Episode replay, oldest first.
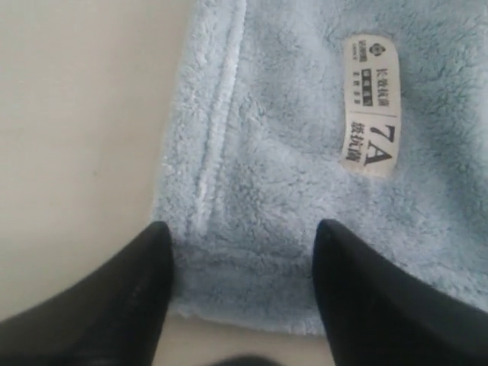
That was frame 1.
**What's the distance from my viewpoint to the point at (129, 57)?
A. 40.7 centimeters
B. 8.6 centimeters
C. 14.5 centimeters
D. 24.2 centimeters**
C

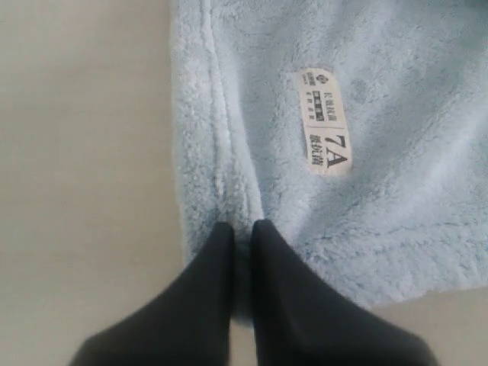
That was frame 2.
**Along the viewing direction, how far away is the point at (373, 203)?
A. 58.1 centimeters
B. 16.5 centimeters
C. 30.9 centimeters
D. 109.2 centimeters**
B

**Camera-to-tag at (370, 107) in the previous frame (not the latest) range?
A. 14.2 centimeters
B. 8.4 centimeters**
A

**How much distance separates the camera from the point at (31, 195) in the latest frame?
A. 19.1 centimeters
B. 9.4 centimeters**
A

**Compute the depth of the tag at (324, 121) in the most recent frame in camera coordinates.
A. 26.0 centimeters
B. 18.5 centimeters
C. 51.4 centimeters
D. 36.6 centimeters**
B

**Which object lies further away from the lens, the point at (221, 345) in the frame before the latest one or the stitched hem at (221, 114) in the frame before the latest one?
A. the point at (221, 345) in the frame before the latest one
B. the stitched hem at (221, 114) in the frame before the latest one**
B

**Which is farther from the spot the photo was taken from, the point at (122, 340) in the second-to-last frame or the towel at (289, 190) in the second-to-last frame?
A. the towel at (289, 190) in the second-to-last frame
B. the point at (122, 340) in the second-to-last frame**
A

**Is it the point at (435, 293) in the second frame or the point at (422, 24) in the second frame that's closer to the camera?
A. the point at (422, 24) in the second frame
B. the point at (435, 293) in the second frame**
B

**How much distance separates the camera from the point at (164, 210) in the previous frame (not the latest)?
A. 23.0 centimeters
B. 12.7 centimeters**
B

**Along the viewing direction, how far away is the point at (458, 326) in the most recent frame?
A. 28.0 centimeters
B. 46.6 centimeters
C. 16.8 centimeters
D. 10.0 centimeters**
C

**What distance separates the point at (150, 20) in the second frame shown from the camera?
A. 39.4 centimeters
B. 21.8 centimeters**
B

